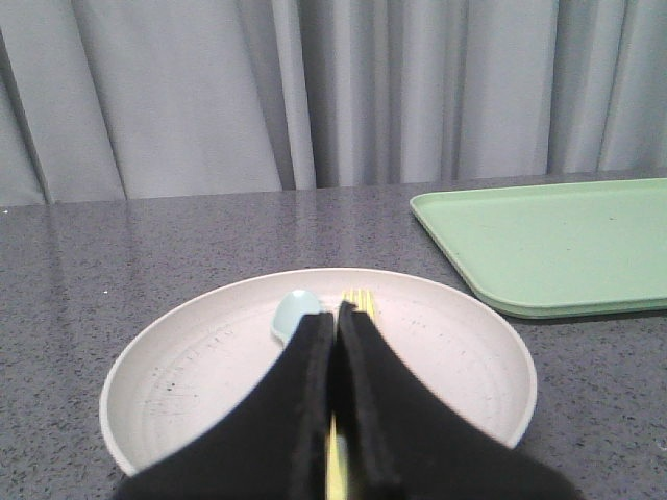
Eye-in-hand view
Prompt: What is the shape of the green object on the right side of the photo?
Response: The green object is rectangular with rounded corners.

Prompt: Depth to the spot at pixel (601, 94), please. (Unit: inches) Roughly is fine.
Response: 26 inches.

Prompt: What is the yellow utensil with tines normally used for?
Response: Picking up and eating food

Prompt: The plate at (188, 354) is how far from the camera? (Unit: inches) Roughly is fine.
Response: 11 inches.

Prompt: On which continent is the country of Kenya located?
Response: Africa

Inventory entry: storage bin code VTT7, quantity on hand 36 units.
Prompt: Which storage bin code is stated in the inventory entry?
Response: The stated storage bin code is VTT7.

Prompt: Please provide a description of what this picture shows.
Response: The picture shows a pale round dish holding a light blue utensil and a yellow utensil on a dark speckled surface, with a green tray-like object to the right, a grey curtain behind and a dark gripper in the foreground.

